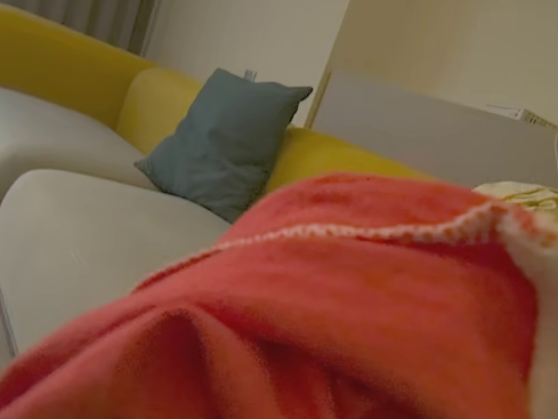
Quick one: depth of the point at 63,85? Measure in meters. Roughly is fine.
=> 2.55m.
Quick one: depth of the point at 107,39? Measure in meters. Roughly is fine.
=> 3.43m.
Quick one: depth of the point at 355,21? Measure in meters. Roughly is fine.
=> 2.03m.
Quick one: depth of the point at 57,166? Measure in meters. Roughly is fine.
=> 1.60m.
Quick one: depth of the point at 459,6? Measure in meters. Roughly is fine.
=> 1.96m.
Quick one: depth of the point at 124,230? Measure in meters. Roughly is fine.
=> 1.15m.
